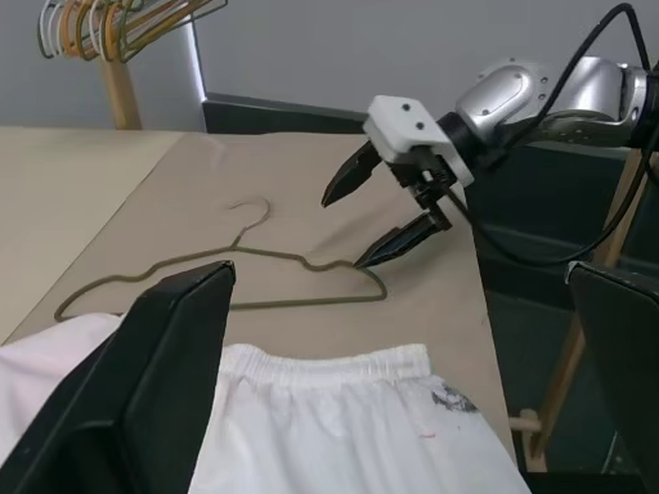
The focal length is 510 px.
<question>Point (97, 14) is how far from point (524, 94)? Report lengths in cm. No need to be exact.</question>
<answer>49 cm</answer>
<question>Camera distance of point (524, 94)? Report lengths in cm. No need to be exact.</question>
<answer>38 cm</answer>
<question>Tell me the distance between point (292, 378) and point (386, 426). Report lengths in cm. No need to be exact.</question>
<answer>8 cm</answer>
<question>Quick one: depth of point (606, 97)? Report lengths in cm. No need to be exact.</question>
<answer>37 cm</answer>
